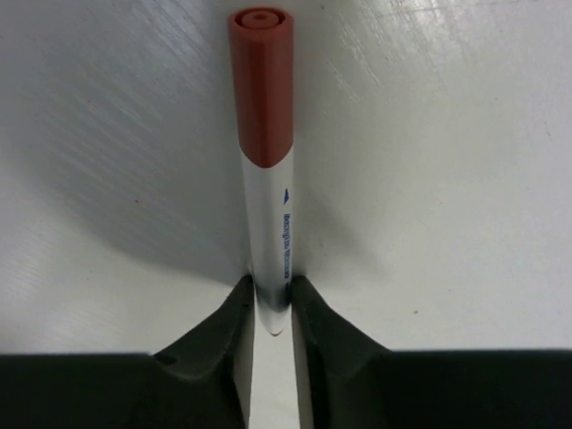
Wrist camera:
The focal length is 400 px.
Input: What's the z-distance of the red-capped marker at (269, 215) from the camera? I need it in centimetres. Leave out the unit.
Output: 10.9
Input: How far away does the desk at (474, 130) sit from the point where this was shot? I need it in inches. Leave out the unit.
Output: 3.7
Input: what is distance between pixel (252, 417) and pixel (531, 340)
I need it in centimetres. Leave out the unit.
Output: 20.0
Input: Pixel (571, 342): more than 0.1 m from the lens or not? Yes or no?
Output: yes
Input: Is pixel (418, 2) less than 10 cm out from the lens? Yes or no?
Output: yes
